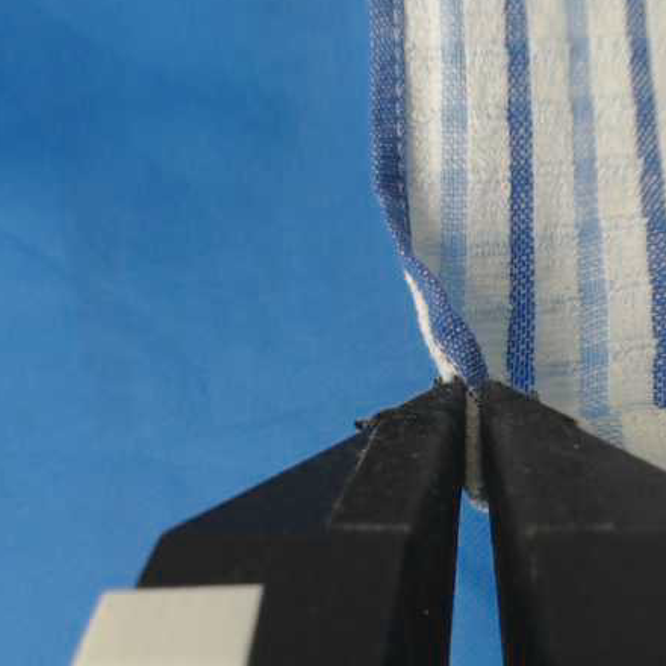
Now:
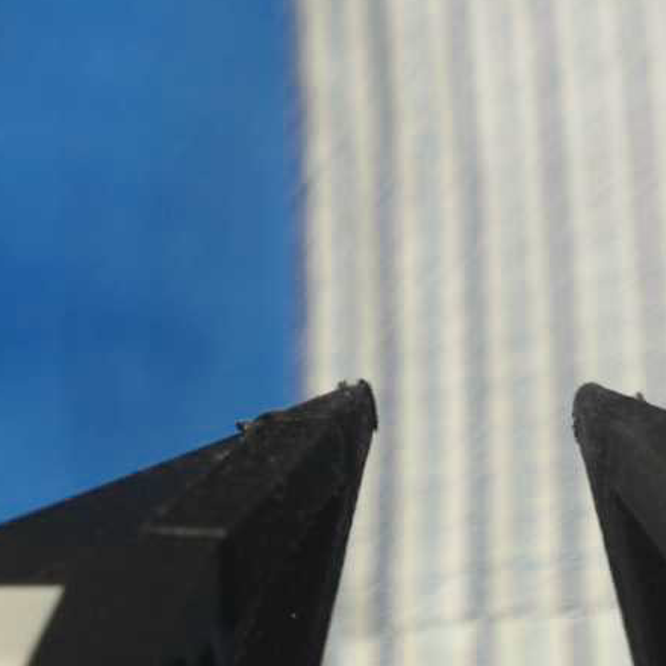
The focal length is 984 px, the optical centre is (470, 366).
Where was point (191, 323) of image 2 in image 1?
[260, 100]
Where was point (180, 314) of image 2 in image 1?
[246, 89]
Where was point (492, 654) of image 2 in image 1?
hidden
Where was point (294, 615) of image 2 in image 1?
on the gripper
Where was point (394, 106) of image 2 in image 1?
out of view
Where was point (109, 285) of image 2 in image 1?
[159, 58]
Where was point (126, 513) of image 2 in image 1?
on the gripper
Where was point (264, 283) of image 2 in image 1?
[345, 44]
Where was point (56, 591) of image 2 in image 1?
on the gripper
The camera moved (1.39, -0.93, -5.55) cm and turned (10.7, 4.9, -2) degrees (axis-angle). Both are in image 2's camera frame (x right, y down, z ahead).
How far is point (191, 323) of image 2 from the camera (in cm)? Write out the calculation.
Same point in image 1: (260, 100)
Lens distortion: small
Corrected for the turn = (260, 100) rotated by (-10.7, -4.9, 2) degrees = (185, 278)
Parallax in y = 278 - 323 = -45 px
Pixels from centre = 278 - 366 = -88 px
Depth = (focal length · move down - pixels from centre · move ahead) / parallax = (984 · (-0.93) - (-88) · (-5.55)) / (-45) = (-915.12 - 488.4) / (-45) = -1403.52 / (-45) = 31.2 cm
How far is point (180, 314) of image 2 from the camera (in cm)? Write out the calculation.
Same point in image 1: (246, 89)
Lens distortion: small
Corrected for the turn = (246, 89) rotated by (-10.7, -4.9, 2) degrees = (171, 267)
Parallax in y = 267 - 314 = -47 px
Pixels from centre = 267 - 366 = -99 px
Depth = (focal length · move down - pixels from centre · move ahead) / parallax = (984 · (-0.93) - (-99) · (-5.55)) / (-47) = (-915.12 - 549.45) / (-47) = -1464.57 / (-47) = 31.2 cm
